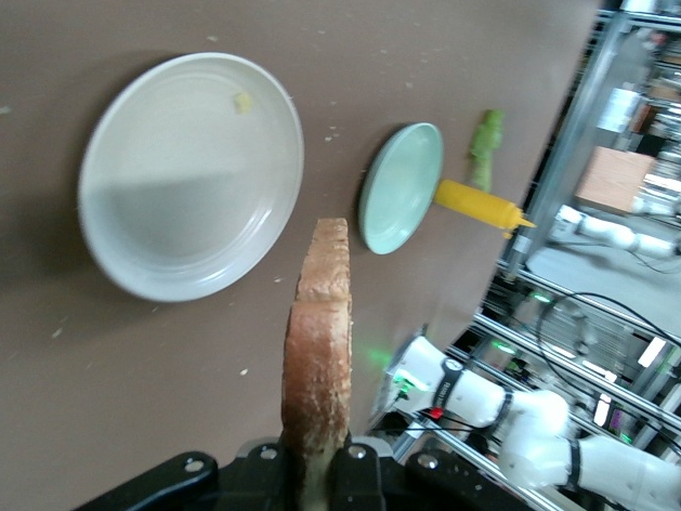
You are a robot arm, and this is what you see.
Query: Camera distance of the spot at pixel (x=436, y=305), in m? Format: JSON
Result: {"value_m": 1.133}
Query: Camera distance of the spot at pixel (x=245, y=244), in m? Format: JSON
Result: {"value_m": 0.407}
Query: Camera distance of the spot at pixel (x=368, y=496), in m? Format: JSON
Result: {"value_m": 0.090}
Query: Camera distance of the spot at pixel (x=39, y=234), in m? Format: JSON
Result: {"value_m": 0.268}
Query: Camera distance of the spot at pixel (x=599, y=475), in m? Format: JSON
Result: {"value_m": 0.813}
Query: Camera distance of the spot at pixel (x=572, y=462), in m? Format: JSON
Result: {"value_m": 0.836}
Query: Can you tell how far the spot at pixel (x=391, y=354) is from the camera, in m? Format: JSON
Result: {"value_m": 0.991}
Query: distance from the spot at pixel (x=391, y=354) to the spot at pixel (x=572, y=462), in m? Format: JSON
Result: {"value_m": 0.428}
